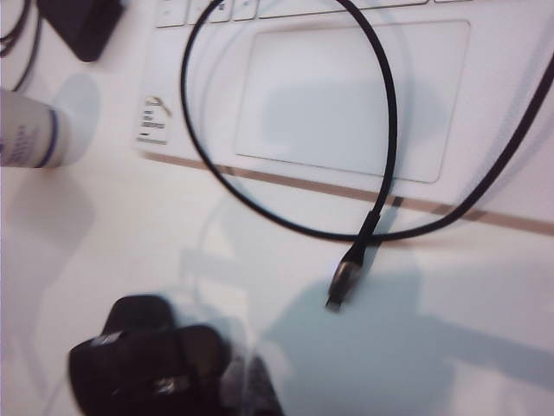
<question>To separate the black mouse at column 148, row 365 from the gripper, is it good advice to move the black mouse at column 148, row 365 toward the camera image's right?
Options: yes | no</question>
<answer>no</answer>
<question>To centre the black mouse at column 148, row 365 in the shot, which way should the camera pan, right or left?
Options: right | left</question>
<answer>left</answer>
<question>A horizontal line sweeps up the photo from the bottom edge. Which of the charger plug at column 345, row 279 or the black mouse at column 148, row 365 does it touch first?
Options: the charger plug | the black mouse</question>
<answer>the black mouse</answer>
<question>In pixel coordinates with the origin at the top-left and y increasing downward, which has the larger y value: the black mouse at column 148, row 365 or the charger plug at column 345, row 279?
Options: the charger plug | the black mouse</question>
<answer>the black mouse</answer>
